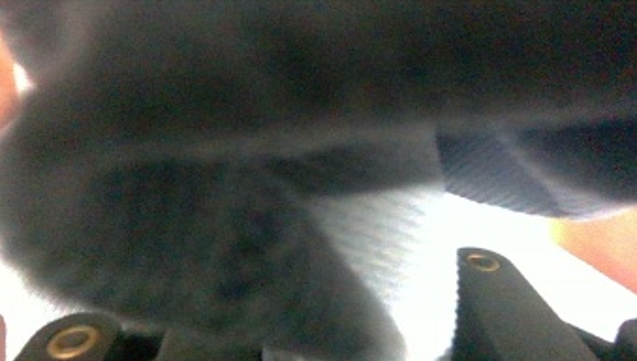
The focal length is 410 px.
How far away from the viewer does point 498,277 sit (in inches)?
3.01

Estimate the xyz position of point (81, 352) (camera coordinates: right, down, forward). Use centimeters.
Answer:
(-3.5, 2.6, 5.8)

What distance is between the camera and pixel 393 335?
6.2 centimetres

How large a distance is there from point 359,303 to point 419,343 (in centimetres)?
1.1

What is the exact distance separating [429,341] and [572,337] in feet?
0.067

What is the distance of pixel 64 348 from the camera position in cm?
5.9

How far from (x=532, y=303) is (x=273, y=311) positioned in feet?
0.140

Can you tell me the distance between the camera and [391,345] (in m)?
0.061

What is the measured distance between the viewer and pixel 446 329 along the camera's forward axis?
2.54 inches

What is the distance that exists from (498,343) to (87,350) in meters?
0.060

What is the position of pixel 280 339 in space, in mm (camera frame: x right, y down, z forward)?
(-6, 25, 63)

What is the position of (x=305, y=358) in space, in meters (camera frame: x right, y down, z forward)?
(-0.002, 0.027, 0.062)

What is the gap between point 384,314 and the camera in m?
0.062

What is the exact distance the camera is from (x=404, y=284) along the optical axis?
0.208ft

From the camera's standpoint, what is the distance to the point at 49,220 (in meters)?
0.068

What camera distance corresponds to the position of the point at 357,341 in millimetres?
61
